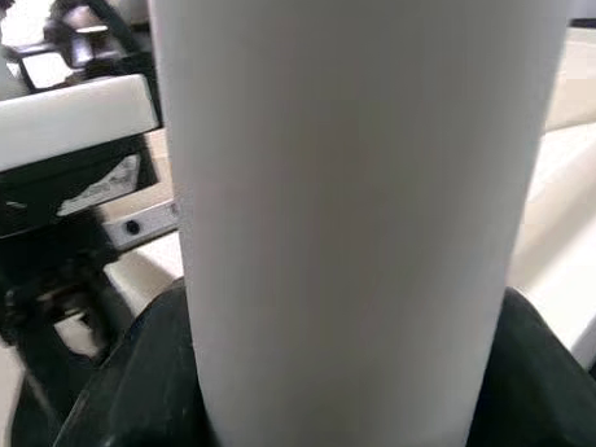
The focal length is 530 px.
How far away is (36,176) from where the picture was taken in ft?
0.40

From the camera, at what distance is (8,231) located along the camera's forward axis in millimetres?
126

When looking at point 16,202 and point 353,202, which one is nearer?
point 353,202

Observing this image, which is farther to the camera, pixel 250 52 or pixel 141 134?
pixel 141 134

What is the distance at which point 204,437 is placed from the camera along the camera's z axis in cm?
6.2

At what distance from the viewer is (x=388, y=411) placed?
0.06 meters

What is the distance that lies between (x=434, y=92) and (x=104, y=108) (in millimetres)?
98

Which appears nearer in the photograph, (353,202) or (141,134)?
(353,202)

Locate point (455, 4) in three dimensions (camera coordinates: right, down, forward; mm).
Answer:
(14, -20, 48)

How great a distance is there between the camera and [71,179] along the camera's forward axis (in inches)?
5.03

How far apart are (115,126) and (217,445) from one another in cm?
9.0

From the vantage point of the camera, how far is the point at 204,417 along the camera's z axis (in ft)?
0.20

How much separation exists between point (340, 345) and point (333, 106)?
0.02 meters

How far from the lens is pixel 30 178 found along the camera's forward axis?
0.12m

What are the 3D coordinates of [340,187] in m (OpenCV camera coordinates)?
(0.004, -0.004, 0.054)

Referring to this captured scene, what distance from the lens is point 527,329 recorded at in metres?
0.07

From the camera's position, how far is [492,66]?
0.170 ft

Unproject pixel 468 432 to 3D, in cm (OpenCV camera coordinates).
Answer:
(2.0, 2.5, 6.3)

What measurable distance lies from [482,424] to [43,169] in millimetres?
109

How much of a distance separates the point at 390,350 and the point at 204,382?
22 mm
